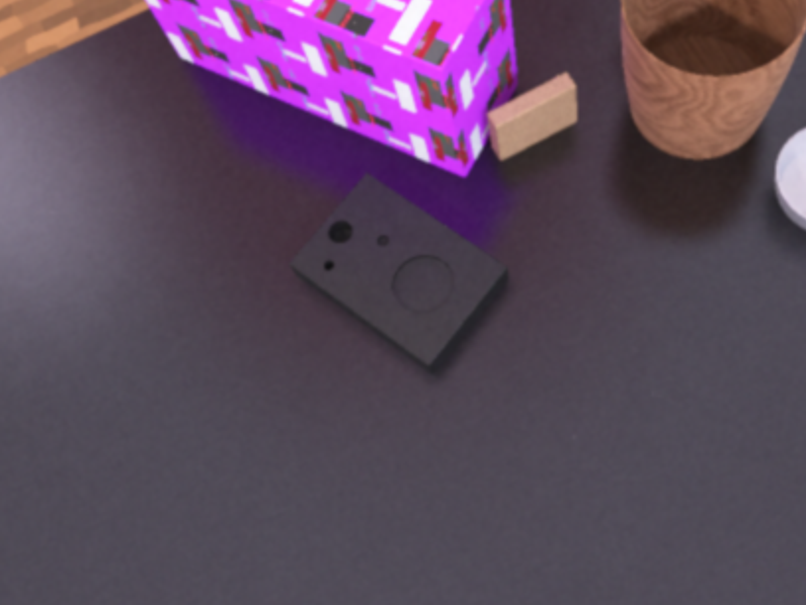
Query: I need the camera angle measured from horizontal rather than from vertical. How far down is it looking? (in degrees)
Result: 68 deg.
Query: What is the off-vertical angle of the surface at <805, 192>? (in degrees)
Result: 90 deg.
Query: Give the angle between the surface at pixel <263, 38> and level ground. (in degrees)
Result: 90 deg.
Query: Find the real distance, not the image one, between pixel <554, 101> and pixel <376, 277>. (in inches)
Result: 5.8 inches.
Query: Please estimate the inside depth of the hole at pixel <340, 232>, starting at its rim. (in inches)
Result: 0.5 inches.
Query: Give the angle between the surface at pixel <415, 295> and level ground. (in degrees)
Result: 0 deg.
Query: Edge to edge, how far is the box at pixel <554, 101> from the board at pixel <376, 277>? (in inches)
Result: 2.3 inches.
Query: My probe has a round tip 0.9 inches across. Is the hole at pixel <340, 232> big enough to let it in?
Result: No.
